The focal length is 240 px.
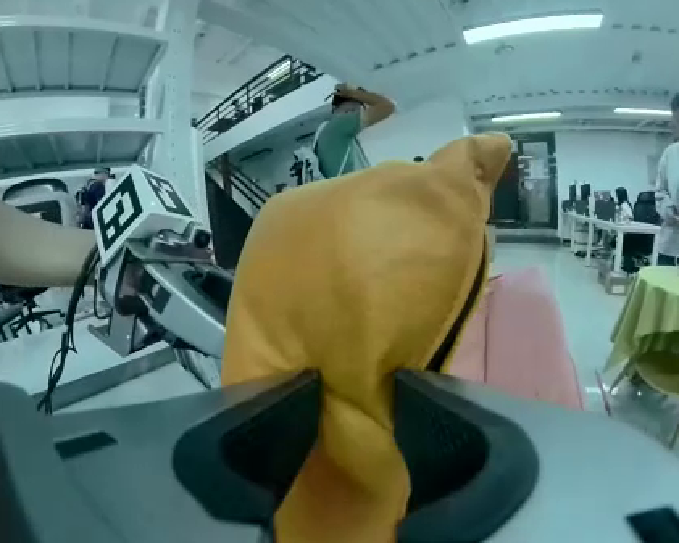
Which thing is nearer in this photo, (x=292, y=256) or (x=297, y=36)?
(x=292, y=256)

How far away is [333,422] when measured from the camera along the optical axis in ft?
0.352

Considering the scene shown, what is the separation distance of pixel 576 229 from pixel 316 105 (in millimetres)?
4801

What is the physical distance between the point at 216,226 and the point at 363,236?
4.366m

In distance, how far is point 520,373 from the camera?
380 millimetres

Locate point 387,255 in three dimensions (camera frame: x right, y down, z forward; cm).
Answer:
(2.1, -0.7, 10.2)

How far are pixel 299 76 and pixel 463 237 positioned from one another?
15.725ft

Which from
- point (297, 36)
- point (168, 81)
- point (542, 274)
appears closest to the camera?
point (542, 274)

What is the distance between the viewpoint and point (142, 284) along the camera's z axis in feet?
0.544

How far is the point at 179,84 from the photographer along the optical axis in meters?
1.051

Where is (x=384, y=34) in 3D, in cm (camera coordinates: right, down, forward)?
(43.3, -244.6, 182.6)

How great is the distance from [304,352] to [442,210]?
90mm

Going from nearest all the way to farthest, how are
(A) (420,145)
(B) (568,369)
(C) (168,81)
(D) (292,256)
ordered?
(D) (292,256), (B) (568,369), (C) (168,81), (A) (420,145)

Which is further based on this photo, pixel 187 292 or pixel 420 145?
pixel 420 145

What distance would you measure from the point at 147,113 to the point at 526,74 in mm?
4298

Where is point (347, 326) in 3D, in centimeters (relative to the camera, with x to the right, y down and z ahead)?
(0.3, 2.4, 10.4)

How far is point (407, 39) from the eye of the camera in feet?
6.176

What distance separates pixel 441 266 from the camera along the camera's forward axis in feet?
0.335

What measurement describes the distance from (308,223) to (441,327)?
0.251ft

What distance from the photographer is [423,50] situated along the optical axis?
2.065 metres

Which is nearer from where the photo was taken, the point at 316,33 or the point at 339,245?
the point at 339,245

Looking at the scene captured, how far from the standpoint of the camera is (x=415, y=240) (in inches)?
4.03

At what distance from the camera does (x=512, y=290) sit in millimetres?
461
